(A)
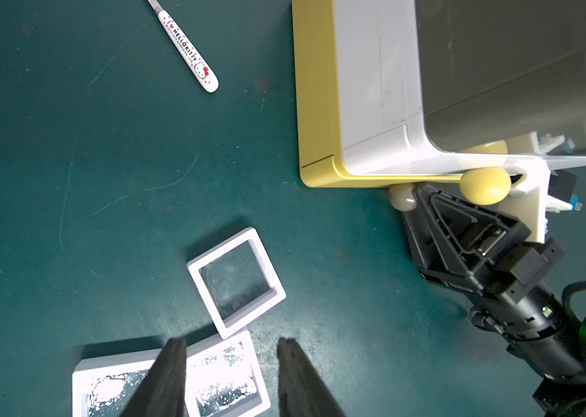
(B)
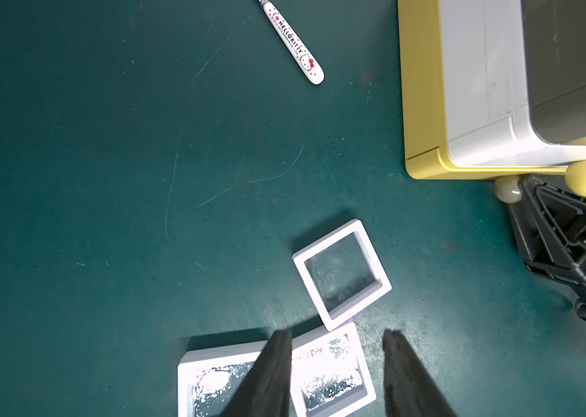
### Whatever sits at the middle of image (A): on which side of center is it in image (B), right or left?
Right.

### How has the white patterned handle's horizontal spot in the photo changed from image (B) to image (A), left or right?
Left.

